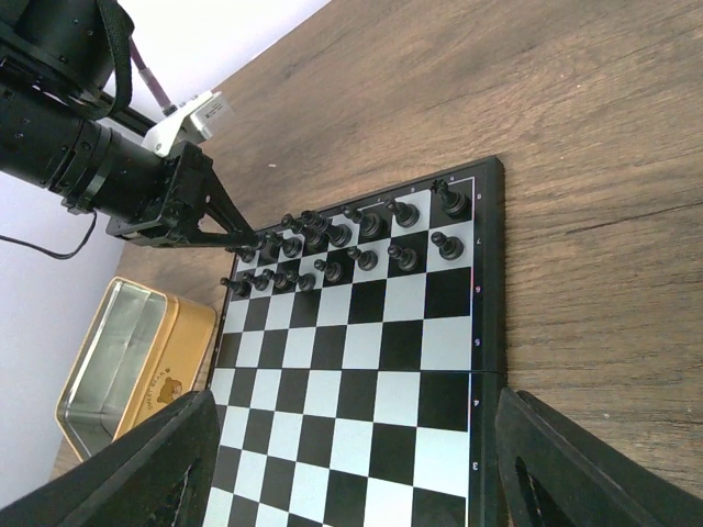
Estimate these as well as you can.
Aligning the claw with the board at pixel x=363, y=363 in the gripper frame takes 5 mm to the right and 113 mm down.
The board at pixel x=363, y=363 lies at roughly 290 mm from the camera.
